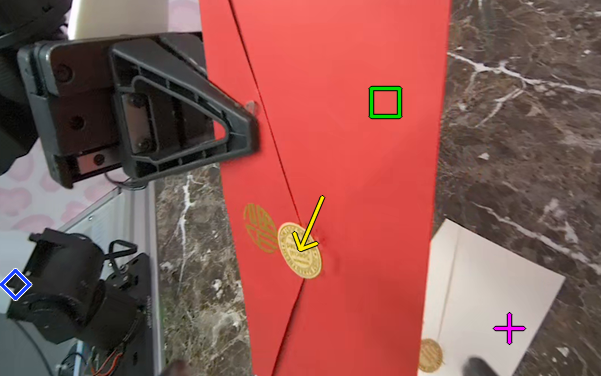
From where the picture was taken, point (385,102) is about 12 cm away.
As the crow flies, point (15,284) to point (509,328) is 44 cm.
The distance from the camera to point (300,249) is 17 cm.
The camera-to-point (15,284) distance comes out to 37 cm.
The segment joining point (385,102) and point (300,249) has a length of 7 cm.
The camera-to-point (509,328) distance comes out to 30 cm.
